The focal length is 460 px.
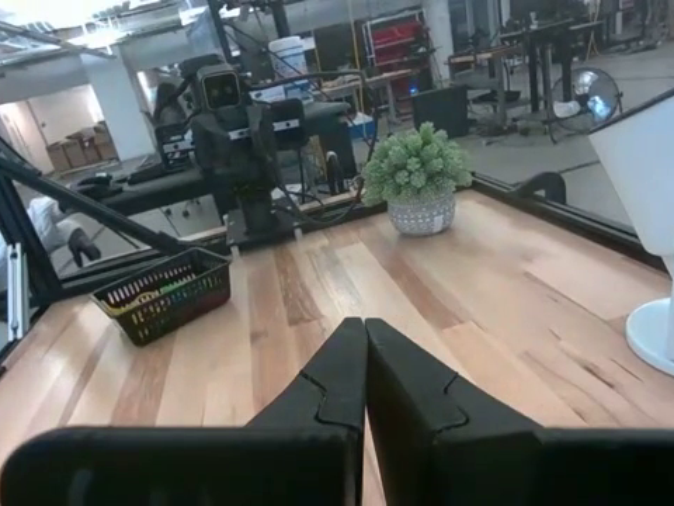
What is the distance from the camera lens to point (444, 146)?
602mm

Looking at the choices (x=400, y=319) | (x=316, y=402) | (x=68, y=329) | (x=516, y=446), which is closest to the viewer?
(x=516, y=446)

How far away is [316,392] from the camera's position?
6.8 cm

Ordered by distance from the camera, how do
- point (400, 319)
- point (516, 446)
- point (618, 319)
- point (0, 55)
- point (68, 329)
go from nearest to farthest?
point (516, 446), point (618, 319), point (400, 319), point (68, 329), point (0, 55)

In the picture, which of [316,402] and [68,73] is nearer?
[316,402]

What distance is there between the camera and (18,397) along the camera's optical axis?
0.47 m

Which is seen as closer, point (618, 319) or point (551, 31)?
point (618, 319)

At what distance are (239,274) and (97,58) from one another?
3770 millimetres

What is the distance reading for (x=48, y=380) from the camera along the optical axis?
1.615ft

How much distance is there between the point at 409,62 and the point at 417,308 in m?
3.74

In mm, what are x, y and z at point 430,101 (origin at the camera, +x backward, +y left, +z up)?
(-3880, -785, 1273)

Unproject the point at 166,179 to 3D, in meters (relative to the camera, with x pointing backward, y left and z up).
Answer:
(-1.191, 0.452, 0.195)

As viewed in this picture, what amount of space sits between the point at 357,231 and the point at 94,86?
376.4cm

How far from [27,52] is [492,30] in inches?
145.19

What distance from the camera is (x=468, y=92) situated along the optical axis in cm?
389.5

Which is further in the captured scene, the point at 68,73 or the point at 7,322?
the point at 68,73

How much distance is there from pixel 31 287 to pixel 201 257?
0.30m

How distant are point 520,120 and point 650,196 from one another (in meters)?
4.12

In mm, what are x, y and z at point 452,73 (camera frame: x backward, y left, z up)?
(-3848, -966, 1498)

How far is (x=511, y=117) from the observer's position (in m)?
3.96

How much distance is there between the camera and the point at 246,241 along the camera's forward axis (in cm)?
73.7

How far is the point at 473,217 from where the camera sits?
0.67 m

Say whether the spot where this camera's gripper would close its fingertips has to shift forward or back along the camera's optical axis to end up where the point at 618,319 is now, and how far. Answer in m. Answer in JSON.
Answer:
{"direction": "forward", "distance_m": 0.281}

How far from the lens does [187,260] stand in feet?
2.09

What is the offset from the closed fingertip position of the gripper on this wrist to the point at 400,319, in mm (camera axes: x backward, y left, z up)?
(-353, -57, -48)

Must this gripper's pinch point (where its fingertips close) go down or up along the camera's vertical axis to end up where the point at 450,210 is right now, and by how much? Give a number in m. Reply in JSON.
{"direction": "up", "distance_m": 0.078}

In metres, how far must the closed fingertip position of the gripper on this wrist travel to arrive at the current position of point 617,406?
0.28
